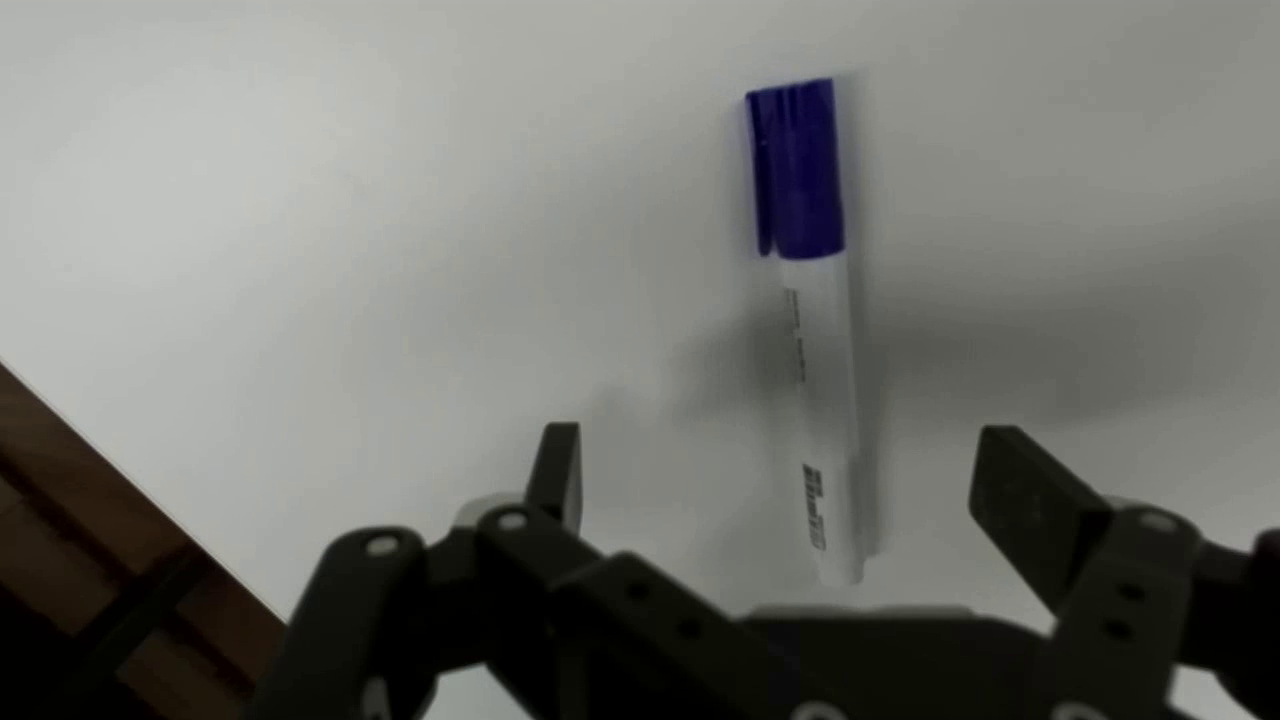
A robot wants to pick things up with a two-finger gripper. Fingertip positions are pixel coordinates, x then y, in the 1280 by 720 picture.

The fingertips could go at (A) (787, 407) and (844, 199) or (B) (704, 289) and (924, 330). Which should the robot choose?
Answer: B

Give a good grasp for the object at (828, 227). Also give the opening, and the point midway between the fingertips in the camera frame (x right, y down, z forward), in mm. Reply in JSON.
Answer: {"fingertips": [[744, 362], [892, 343]], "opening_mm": 37, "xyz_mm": [44, -3, 187]}

